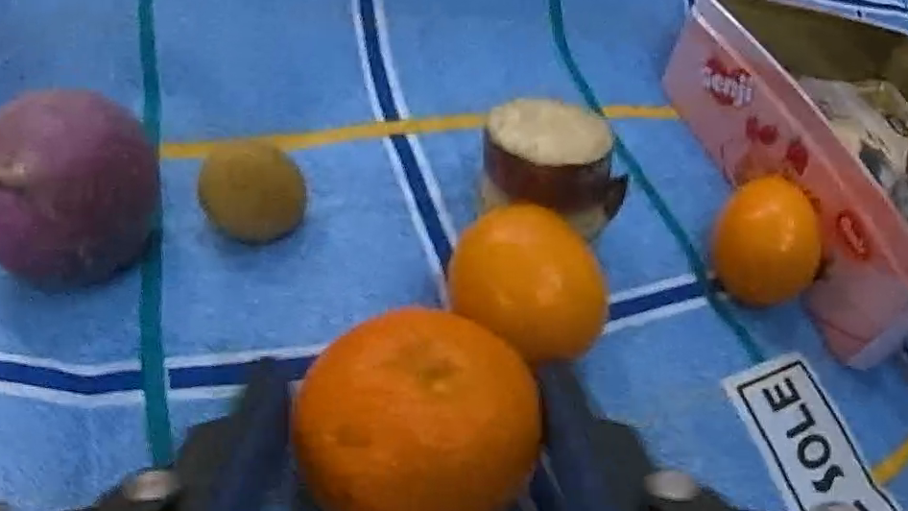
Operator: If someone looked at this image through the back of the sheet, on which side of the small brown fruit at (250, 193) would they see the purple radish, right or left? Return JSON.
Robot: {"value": "right"}
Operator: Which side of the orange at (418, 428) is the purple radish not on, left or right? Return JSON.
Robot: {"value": "right"}
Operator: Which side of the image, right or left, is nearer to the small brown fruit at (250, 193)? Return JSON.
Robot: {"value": "left"}
